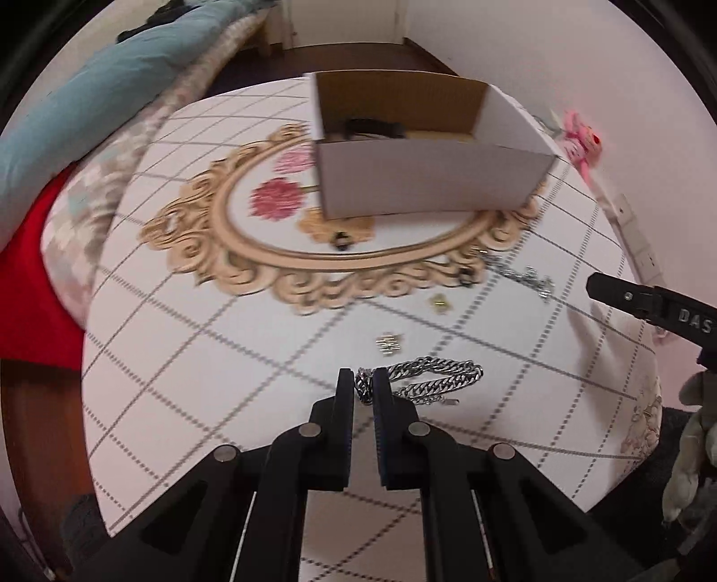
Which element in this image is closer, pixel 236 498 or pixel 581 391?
pixel 236 498

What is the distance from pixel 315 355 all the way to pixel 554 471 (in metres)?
0.188

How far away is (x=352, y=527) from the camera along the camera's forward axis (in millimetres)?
120

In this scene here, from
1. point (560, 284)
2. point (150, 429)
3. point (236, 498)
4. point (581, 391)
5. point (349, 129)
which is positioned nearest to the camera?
point (236, 498)

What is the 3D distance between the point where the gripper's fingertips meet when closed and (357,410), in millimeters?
30

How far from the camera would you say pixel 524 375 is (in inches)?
6.14

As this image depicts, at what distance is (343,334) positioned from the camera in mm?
162

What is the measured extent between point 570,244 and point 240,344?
286mm

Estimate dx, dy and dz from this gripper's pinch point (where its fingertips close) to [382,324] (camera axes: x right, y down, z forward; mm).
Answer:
(13, -23, 35)

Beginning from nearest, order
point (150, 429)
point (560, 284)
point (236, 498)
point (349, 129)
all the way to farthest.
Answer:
point (236, 498), point (150, 429), point (560, 284), point (349, 129)

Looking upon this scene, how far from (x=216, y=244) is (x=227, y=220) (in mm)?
22

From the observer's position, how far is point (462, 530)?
3.8 cm

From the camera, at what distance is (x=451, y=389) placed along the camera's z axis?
0.500 ft

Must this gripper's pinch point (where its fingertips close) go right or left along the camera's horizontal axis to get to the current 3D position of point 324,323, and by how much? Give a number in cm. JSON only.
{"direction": "left", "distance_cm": 2.1}

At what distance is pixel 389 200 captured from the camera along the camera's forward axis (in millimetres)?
181

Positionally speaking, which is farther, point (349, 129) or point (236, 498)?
point (349, 129)

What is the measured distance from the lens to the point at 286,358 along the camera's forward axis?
15.5 centimetres

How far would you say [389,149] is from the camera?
0.137 metres

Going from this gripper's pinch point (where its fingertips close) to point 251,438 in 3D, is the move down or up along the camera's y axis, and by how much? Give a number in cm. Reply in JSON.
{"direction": "down", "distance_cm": 4.3}

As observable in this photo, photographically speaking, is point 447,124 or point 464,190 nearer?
point 464,190

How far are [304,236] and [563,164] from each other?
1.095 ft

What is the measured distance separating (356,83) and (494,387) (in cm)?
25.9

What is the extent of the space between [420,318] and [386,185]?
0.289 ft

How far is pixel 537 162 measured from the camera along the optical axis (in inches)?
5.87

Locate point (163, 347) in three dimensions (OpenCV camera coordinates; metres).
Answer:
(-0.136, 0.030, 0.152)

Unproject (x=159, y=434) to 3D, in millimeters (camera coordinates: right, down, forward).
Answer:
(-133, 87, 130)

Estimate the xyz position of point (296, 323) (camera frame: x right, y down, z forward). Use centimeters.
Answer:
(-3.9, 1.2, 16.3)
